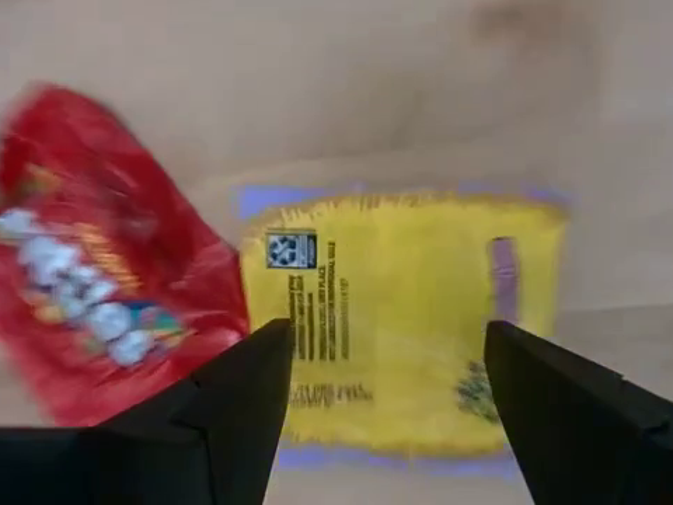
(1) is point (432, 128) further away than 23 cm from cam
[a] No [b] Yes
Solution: [a] No
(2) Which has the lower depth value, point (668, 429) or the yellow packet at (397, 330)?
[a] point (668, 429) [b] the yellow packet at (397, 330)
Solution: [a] point (668, 429)
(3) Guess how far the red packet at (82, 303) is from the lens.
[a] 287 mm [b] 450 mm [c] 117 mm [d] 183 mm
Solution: [c] 117 mm
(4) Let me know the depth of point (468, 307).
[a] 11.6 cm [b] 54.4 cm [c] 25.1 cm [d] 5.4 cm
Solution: [a] 11.6 cm
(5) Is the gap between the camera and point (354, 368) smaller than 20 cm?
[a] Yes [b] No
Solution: [a] Yes
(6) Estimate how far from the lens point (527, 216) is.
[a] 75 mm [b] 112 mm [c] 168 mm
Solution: [b] 112 mm
